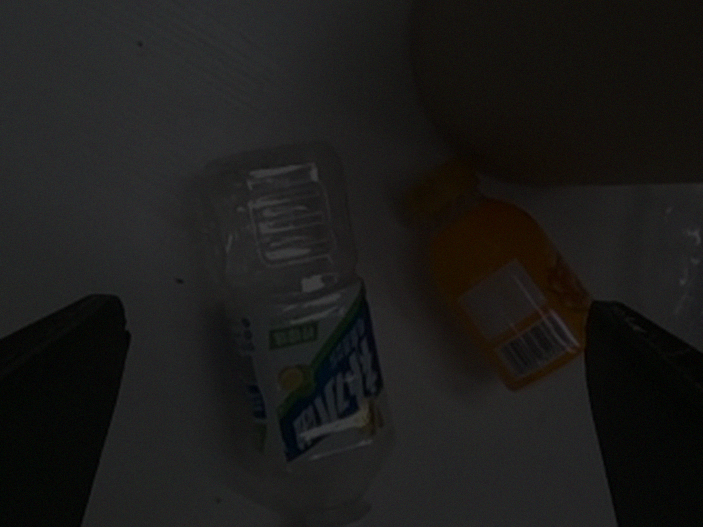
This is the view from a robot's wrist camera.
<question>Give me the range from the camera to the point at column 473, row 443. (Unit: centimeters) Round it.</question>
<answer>47 centimetres</answer>
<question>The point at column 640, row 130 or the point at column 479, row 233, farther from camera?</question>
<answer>the point at column 479, row 233</answer>
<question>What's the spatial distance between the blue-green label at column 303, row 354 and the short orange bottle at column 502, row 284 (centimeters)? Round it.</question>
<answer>11 centimetres</answer>
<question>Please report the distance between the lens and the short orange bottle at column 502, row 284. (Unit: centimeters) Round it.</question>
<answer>41 centimetres</answer>
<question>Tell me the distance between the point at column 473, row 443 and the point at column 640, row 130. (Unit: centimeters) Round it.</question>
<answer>23 centimetres</answer>
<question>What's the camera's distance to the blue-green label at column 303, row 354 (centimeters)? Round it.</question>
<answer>37 centimetres</answer>
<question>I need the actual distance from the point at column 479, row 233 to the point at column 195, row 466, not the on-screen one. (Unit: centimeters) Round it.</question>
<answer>18 centimetres</answer>
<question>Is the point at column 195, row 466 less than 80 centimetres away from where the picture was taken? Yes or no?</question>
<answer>yes</answer>
